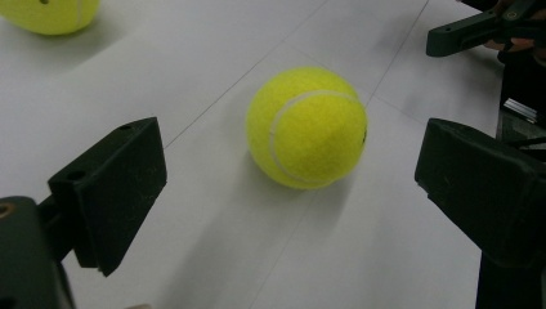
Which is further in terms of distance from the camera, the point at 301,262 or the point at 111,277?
the point at 301,262

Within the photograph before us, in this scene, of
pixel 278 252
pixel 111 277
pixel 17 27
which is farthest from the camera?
pixel 17 27

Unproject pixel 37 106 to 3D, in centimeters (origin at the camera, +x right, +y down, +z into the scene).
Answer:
(-14.0, -2.9, 16.5)

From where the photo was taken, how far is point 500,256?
6.6cm

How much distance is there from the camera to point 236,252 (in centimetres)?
14.7

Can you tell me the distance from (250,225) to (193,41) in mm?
155

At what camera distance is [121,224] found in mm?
73

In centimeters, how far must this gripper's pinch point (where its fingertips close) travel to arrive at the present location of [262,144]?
3.5

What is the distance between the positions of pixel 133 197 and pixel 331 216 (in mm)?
121

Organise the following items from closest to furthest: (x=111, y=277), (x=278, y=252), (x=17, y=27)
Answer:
(x=111, y=277) < (x=278, y=252) < (x=17, y=27)

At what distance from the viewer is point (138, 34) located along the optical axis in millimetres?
214

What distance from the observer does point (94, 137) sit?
16.3 cm

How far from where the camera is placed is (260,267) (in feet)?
0.479

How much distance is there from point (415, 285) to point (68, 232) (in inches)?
6.68

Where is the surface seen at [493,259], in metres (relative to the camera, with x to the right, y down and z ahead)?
(0.054, 0.026, 0.068)

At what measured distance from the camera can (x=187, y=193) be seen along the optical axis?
6.22 inches

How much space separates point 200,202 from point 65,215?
0.315 ft

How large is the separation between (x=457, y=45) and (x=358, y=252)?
0.168m

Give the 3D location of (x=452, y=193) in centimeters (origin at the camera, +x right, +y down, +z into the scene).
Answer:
(5.2, 1.1, 8.1)

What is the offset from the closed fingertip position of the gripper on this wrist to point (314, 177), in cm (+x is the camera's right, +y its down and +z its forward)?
(1.6, 1.6, 3.1)

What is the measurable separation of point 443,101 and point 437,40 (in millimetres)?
74

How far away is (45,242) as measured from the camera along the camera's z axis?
52 millimetres

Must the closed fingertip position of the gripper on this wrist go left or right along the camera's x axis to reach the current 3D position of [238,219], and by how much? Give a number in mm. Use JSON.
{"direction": "left", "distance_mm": 24}

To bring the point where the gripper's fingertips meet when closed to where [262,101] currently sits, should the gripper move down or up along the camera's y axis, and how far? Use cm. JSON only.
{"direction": "up", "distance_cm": 2.2}

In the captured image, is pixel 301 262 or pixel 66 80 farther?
pixel 66 80

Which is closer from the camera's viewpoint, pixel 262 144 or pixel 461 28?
pixel 262 144

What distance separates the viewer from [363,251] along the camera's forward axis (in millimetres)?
163
